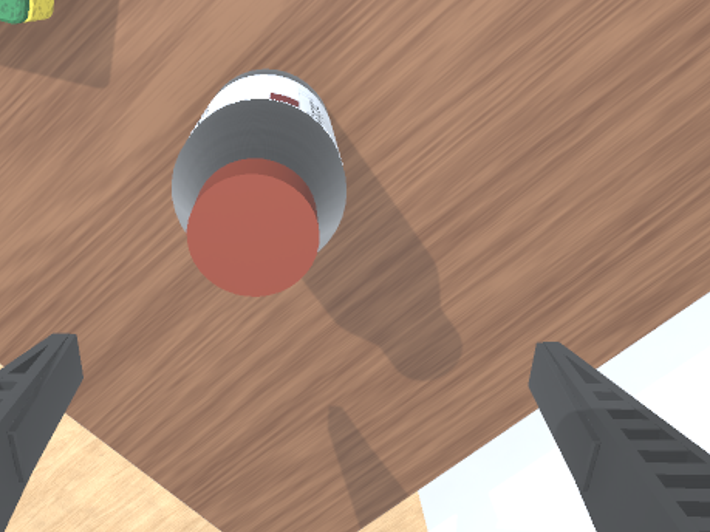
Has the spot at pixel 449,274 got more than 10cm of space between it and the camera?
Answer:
Yes.
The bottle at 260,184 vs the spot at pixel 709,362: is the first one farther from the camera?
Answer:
No.
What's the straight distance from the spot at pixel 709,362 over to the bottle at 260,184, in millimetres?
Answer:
Between the spot at pixel 709,362 and the bottle at 260,184, the distance is 467mm.
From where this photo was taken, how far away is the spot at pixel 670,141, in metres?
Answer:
Looking through the camera, the spot at pixel 670,141 is about 0.253m away.
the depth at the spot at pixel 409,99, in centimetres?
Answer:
Seen from the camera, the spot at pixel 409,99 lies at a depth of 23.6cm.
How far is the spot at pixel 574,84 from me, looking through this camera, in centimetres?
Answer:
The distance between the lens and the spot at pixel 574,84 is 24.0cm.
